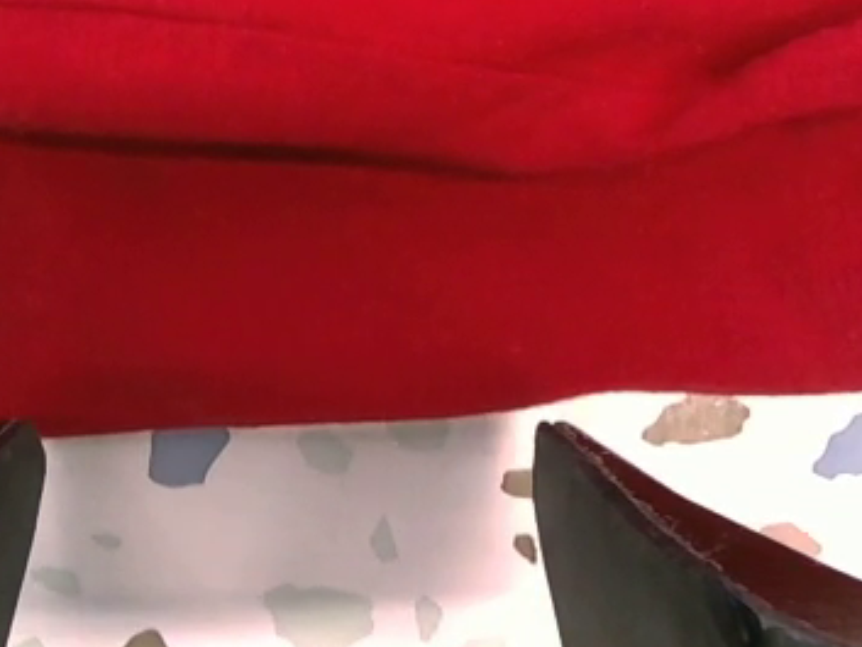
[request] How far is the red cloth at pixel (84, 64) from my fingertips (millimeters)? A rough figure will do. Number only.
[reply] 65
